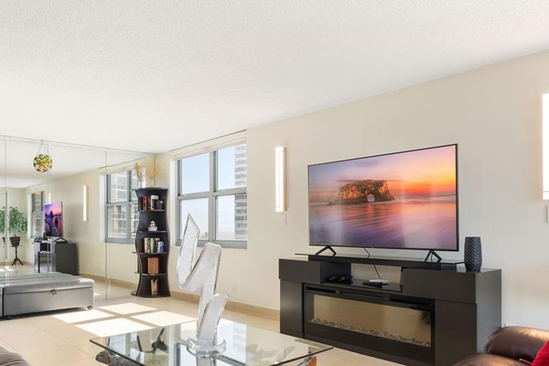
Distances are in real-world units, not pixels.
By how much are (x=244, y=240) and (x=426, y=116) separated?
275cm

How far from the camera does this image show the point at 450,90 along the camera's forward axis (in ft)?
14.0

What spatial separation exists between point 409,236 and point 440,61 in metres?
1.41

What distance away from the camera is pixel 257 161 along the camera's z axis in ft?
19.0

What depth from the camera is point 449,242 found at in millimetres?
3792

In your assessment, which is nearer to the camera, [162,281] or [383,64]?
[383,64]

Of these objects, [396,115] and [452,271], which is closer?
[452,271]

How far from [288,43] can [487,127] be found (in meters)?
1.82

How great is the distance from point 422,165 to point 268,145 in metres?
2.16

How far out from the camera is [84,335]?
4.19 m

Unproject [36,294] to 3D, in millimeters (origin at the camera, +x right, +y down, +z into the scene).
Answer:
(-2885, 1349, 5022)

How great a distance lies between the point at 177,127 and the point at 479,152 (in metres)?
3.37

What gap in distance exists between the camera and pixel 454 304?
3.51m

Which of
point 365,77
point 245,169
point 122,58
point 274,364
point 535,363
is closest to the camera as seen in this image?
point 535,363

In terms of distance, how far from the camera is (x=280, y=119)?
555 centimetres

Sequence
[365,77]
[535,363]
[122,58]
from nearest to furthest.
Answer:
[535,363] < [122,58] < [365,77]

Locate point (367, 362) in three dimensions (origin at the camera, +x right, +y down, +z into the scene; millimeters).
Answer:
(738, 1487, 3697)

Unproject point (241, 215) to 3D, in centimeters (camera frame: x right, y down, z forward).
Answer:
(-49, 47, 613)

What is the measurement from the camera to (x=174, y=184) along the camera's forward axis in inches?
279

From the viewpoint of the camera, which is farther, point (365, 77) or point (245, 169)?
point (245, 169)

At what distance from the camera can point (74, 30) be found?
9.72 feet

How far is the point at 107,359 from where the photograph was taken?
7.78 feet

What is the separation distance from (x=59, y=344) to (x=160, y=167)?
12.8 feet
